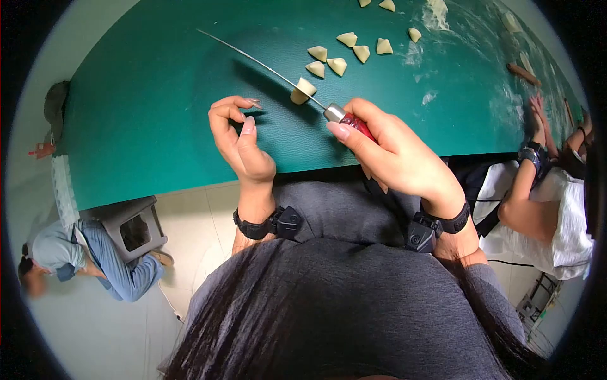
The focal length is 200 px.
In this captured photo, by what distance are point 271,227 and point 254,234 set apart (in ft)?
0.098

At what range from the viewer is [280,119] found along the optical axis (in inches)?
10.56

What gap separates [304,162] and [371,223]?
154 mm

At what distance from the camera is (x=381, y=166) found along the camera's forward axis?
16.2cm

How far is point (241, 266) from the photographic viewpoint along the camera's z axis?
237 millimetres

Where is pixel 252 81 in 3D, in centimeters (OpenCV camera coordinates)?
(-7.5, -16.3, 25.5)

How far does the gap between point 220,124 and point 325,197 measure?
0.214m

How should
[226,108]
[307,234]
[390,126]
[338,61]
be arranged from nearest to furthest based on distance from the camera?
1. [390,126]
2. [226,108]
3. [338,61]
4. [307,234]

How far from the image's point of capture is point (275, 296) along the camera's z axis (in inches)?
6.87

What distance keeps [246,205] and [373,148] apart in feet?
0.624

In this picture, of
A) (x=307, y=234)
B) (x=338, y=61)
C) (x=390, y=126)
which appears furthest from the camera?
(x=307, y=234)

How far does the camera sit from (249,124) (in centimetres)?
19.1

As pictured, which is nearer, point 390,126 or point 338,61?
point 390,126

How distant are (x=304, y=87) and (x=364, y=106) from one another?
10.7 cm

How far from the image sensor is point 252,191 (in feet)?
0.835

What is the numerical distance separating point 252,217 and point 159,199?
142.1cm

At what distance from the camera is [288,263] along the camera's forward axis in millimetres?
219

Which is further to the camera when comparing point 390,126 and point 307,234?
point 307,234

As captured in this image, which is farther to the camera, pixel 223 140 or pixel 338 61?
pixel 338 61

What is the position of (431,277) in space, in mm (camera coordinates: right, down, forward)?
(139, 94, 160)

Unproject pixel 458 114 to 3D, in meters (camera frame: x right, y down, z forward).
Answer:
(0.273, -0.133, 0.241)

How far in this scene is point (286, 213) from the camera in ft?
0.947

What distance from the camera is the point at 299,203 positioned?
0.370 m
